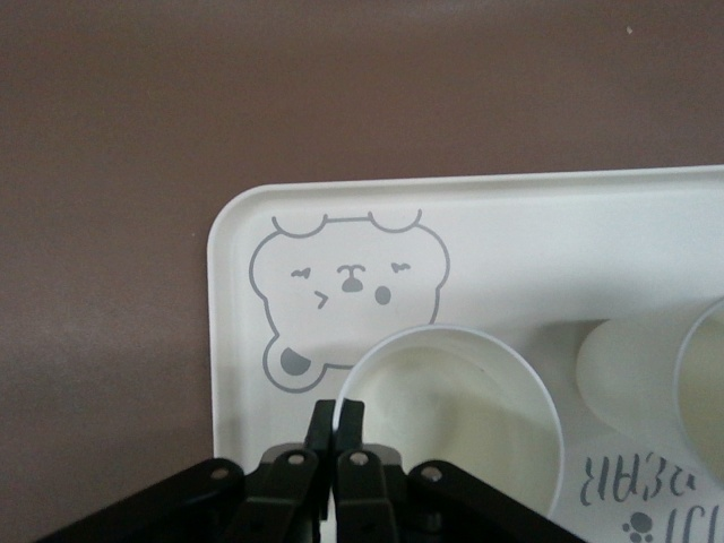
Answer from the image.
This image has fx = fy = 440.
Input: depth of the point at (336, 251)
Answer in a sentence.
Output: The camera depth at the point at (336, 251) is 22.8 cm.
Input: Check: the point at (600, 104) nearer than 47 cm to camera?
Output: yes
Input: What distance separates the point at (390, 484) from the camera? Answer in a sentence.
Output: Measured from the camera, the point at (390, 484) is 11.3 cm away.
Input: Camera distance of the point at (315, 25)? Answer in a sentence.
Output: The camera depth at the point at (315, 25) is 24.4 cm.
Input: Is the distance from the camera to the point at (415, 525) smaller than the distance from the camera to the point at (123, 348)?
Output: yes
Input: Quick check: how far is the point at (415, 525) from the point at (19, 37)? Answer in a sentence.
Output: The real-world distance between the point at (415, 525) and the point at (19, 37) is approximately 30.2 cm.
